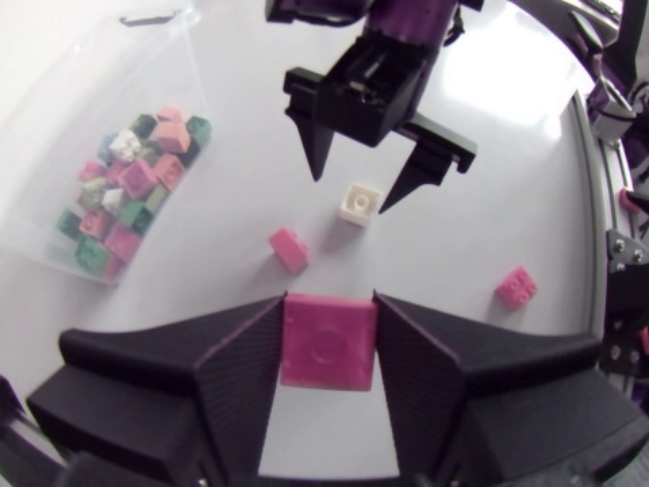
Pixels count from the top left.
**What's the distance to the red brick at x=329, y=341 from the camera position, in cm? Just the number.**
9.5

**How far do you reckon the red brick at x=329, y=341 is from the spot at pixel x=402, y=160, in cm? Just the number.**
27.7

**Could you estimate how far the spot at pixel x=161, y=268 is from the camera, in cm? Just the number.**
29.5

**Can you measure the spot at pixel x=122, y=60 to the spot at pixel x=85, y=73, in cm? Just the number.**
5.7

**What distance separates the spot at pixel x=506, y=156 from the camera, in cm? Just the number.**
32.4

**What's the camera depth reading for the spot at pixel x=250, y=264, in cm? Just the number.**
29.2

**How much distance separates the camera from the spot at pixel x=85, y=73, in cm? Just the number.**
25.0

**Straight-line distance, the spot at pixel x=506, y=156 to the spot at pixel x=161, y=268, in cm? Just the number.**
42.4

